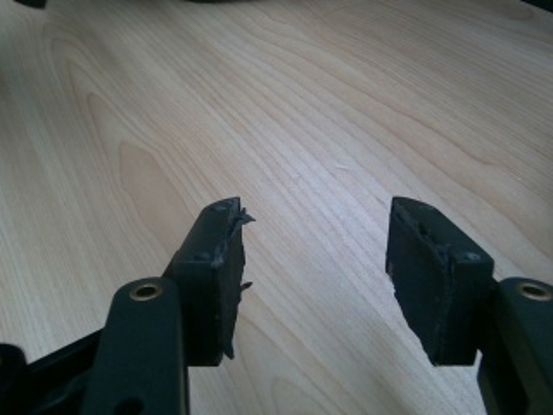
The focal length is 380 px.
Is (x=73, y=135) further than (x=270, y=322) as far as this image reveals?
Yes

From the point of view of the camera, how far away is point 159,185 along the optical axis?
201 mm

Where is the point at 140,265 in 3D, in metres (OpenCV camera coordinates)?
(-0.064, 0.027, 0.179)

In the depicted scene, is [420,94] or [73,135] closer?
[420,94]

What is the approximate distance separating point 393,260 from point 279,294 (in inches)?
2.77

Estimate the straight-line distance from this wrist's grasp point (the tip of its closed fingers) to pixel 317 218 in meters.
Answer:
0.059

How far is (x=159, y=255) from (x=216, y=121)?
83mm

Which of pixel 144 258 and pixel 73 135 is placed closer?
pixel 144 258

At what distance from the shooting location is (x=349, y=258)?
15.8cm

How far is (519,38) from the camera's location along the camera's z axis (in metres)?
0.197

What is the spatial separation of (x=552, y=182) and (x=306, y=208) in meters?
0.105

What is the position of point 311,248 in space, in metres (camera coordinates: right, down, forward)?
(0.016, 0.018, 0.164)

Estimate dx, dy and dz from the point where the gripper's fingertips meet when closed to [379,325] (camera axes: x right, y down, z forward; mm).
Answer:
(28, 39, 30)

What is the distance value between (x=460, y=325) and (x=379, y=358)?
0.236 ft

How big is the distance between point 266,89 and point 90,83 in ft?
0.426

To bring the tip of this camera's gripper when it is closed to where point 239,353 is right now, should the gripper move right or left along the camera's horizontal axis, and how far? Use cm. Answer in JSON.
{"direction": "left", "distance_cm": 2.6}

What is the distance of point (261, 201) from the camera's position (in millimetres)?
182

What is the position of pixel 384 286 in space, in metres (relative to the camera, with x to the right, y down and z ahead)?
(0.043, 0.032, 0.149)

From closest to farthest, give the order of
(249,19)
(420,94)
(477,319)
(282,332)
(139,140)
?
(477,319), (282,332), (420,94), (139,140), (249,19)

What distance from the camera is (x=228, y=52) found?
244 mm

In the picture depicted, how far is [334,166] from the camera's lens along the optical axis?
18.3 cm

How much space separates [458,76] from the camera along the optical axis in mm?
193

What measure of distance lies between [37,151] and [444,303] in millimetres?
252

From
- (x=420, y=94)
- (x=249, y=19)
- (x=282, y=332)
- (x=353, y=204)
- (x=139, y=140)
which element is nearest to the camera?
(x=282, y=332)

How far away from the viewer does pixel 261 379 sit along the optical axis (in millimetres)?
143

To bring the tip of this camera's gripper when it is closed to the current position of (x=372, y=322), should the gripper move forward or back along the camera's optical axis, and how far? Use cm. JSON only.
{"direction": "forward", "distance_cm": 3.2}

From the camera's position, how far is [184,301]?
0.237 feet
